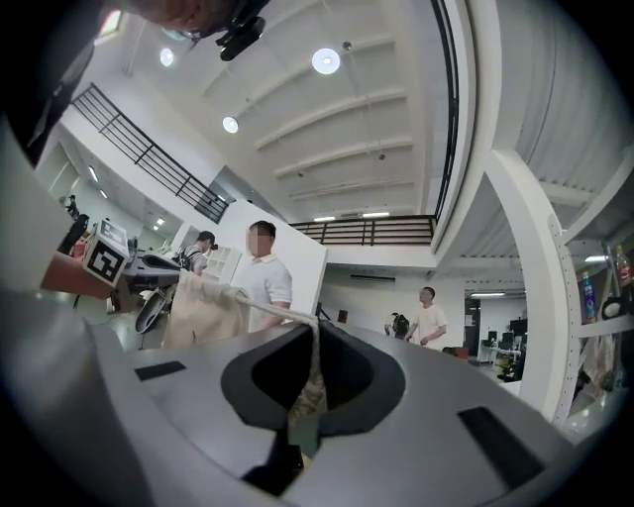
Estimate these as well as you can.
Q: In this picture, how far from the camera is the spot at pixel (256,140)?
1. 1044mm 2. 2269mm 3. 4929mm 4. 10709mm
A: 3
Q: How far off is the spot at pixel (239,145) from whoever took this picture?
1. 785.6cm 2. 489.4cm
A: 2
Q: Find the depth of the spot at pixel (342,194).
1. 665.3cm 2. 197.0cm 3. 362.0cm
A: 1
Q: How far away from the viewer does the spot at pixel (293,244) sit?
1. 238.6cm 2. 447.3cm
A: 1
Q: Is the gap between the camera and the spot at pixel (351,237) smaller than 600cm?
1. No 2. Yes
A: 2
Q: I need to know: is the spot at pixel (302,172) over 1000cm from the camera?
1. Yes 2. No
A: 2
